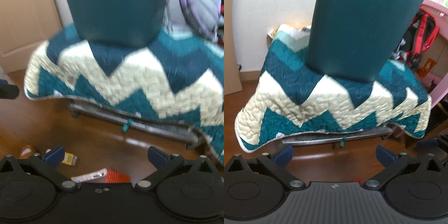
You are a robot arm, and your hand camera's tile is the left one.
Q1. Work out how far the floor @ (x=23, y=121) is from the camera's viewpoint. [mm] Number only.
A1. 633

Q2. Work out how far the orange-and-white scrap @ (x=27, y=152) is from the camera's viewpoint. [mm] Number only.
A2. 484

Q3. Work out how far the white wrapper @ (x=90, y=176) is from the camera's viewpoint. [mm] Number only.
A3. 462

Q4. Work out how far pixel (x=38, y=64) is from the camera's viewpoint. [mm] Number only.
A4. 308

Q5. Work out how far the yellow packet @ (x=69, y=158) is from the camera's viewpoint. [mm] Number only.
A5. 465

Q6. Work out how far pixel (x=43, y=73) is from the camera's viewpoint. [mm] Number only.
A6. 334

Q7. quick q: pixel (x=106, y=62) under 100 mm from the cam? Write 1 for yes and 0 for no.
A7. 0

